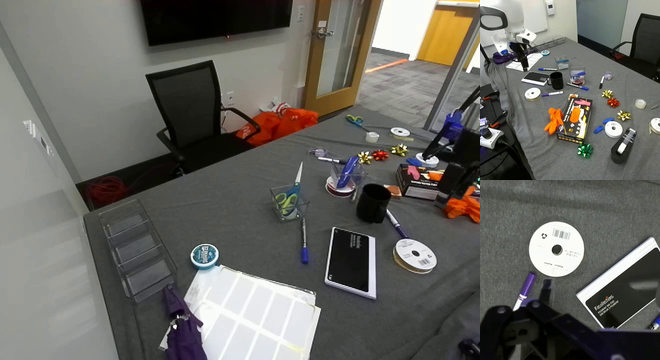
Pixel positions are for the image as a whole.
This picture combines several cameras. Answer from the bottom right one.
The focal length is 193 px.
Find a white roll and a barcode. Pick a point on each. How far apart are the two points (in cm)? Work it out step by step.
White roll: at (547, 252), depth ≈ 35.1 cm
Barcode: at (561, 234), depth ≈ 34.6 cm
Gap across the image ≈ 4.1 cm
Depth gap = 35.1 - 34.6 = 0.5 cm
Straight-line distance = √(gap across the image² + depth gap²) = √(4.1² + 0.5²) = 4.1 cm
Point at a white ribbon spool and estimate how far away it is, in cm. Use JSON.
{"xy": [556, 260], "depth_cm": 35.8}
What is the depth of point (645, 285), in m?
0.42
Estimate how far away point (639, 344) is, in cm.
8.7
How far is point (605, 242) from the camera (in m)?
0.39
